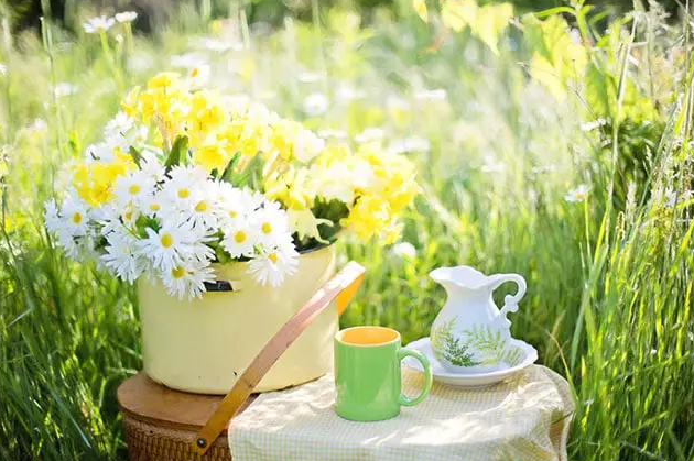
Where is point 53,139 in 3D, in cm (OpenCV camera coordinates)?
(-77, -24, 249)

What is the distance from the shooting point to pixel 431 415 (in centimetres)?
158

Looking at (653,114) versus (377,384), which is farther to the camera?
(653,114)

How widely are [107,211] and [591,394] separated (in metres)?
0.89

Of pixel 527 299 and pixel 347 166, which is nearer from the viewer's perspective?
pixel 347 166

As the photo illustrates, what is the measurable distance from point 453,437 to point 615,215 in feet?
2.57

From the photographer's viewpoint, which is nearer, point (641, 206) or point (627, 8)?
point (641, 206)

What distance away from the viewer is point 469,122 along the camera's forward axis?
347cm

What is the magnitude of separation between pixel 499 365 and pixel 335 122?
5.16 ft

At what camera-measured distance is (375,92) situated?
142 inches

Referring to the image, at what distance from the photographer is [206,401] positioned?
1.67 m

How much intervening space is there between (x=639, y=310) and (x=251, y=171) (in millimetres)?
733

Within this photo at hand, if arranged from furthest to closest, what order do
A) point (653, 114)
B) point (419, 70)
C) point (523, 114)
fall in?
1. point (419, 70)
2. point (523, 114)
3. point (653, 114)

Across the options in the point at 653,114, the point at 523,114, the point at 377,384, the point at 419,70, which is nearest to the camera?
the point at 377,384

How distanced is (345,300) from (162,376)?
1.28 feet

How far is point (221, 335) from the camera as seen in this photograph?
1.64 meters

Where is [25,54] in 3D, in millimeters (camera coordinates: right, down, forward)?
(-1296, -711, 3827)

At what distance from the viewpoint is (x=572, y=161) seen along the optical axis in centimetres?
211

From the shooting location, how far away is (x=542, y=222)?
224cm

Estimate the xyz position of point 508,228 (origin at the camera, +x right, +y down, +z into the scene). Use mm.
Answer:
(393, -5, 2307)

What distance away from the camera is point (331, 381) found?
1.75 metres

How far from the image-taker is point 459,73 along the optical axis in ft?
11.8

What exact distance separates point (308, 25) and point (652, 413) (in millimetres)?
3665
